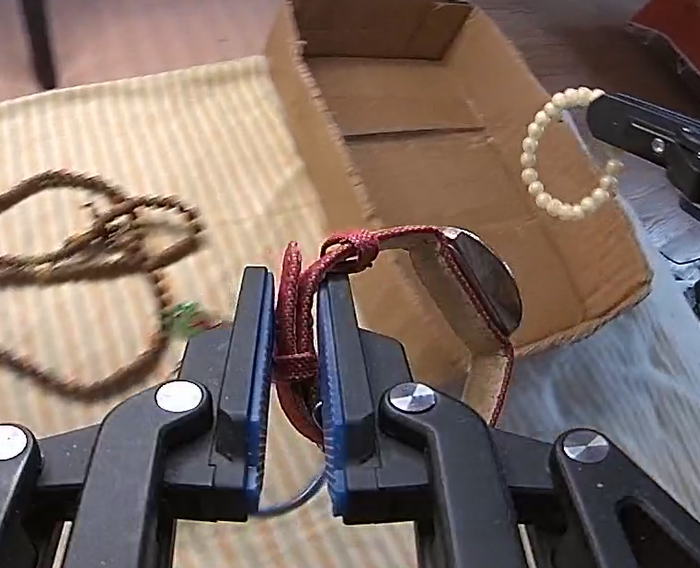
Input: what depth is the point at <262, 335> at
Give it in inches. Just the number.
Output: 3.9
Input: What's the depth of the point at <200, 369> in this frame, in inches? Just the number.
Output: 3.5
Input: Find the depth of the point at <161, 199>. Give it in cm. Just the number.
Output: 27.8
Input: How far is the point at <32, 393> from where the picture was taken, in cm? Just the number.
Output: 22.4
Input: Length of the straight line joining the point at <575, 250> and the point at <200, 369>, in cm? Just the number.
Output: 33.0
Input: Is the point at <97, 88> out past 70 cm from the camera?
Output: no
